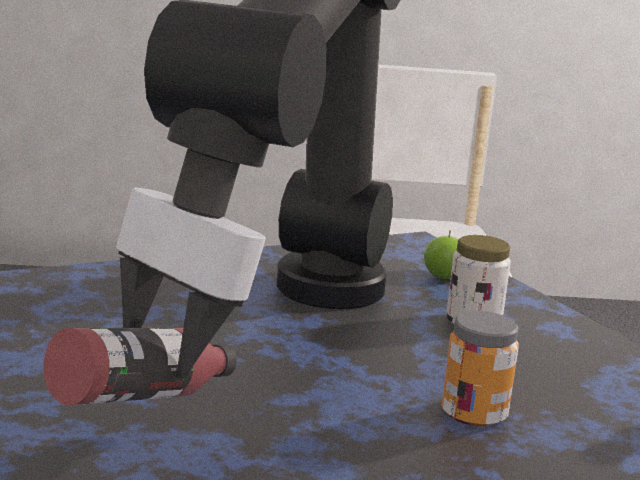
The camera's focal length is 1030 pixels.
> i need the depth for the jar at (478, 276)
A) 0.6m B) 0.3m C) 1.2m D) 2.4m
C) 1.2m
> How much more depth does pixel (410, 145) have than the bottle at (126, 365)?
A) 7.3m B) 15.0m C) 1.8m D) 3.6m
C) 1.8m
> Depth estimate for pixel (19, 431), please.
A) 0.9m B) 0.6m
A) 0.9m
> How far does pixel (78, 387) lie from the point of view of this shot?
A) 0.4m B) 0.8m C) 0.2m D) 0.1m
B) 0.8m
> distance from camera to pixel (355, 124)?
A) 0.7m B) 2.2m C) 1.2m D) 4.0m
C) 1.2m
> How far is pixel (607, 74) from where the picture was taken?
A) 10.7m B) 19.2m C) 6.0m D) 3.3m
D) 3.3m
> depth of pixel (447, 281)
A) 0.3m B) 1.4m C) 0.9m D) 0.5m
B) 1.4m
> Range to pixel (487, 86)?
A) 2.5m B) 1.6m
A) 2.5m
